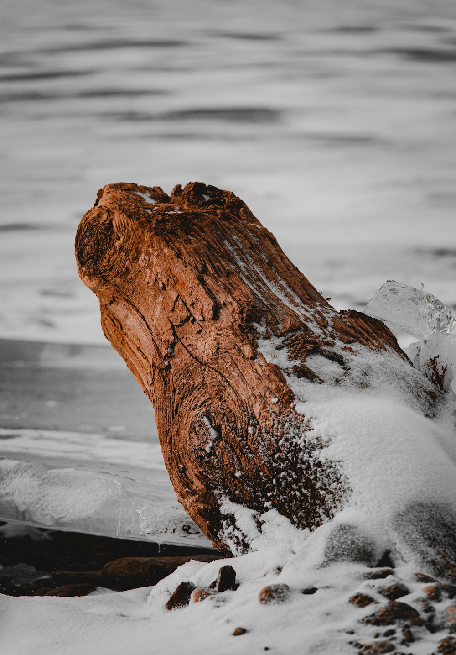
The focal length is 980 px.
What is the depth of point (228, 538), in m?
1.397
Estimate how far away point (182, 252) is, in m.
1.558
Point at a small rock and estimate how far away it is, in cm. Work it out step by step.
Position in the image: (143, 570)
Edges: (102, 578), (219, 556)
Size in pixels = sqrt((219 - 102)^2 + (578 - 556)^2) = 119 px
Real size ≈ 19.9 cm
Depth = focal length * real size / size in pixels = 980 * 19.9 / 119 = 163.9 cm
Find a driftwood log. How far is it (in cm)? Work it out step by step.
Position in the image: (215, 348)
Edges: (136, 185), (311, 526)
Size in pixels = sqrt((311 - 136)^2 + (526 - 185)^2) = 383 px
Real size ≈ 59.2 cm
Depth = focal length * real size / size in pixels = 980 * 59.2 / 383 = 151.5 cm
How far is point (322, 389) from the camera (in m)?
1.418
